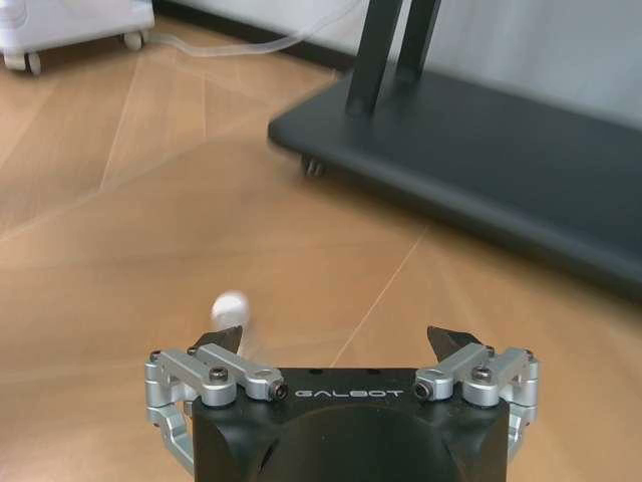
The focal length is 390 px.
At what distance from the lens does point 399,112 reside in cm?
64.5

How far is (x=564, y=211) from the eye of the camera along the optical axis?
19.39 inches

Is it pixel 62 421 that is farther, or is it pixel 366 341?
pixel 366 341

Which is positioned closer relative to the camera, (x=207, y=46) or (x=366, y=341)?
(x=366, y=341)

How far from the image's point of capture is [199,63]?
975 mm

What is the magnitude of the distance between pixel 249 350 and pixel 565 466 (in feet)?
1.001

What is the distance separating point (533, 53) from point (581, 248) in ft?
1.526

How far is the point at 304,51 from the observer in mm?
973

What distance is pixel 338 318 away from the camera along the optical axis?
0.439 m

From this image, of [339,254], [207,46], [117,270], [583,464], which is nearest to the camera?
[583,464]

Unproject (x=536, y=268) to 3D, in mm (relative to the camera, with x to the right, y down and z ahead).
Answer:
(301, 34, 535)

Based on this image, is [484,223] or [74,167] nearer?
[484,223]

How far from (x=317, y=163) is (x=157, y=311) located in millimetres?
283

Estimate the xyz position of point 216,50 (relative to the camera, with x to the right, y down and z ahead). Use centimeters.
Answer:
(-26.8, -51.7, 104.6)

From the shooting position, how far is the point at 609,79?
68.2 centimetres

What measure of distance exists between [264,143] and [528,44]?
0.519 metres

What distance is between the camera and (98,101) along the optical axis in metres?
0.767

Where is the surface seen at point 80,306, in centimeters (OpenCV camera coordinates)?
(-25.0, 6.7, 41.5)

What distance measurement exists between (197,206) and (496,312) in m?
0.419

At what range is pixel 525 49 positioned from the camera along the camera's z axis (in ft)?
2.380

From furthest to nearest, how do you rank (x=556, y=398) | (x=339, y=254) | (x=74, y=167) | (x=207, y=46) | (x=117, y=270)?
(x=207, y=46)
(x=74, y=167)
(x=339, y=254)
(x=117, y=270)
(x=556, y=398)

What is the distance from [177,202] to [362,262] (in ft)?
0.910

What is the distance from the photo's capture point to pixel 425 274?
50.6 centimetres
